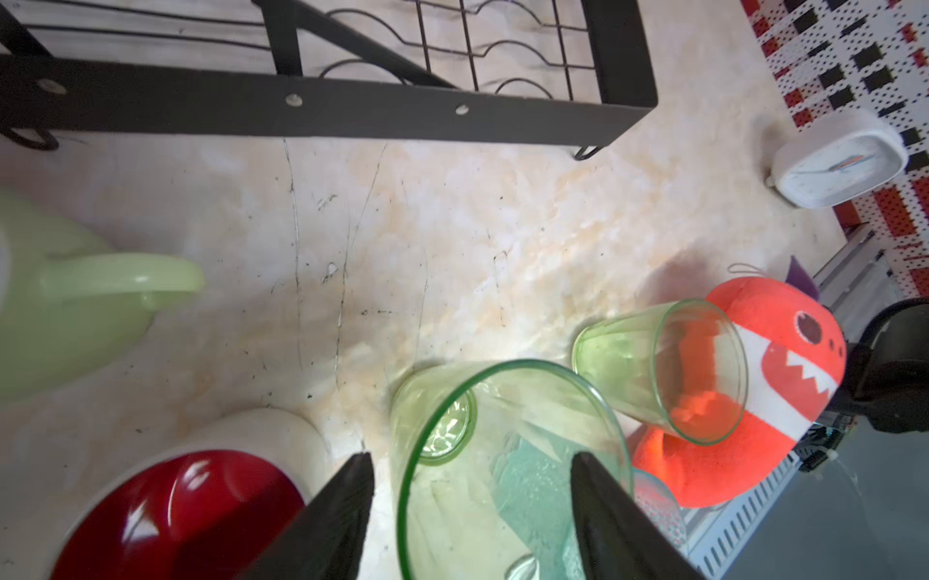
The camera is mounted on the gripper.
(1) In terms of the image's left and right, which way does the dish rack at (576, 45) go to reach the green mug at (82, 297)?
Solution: left
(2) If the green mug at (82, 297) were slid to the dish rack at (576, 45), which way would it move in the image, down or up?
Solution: up
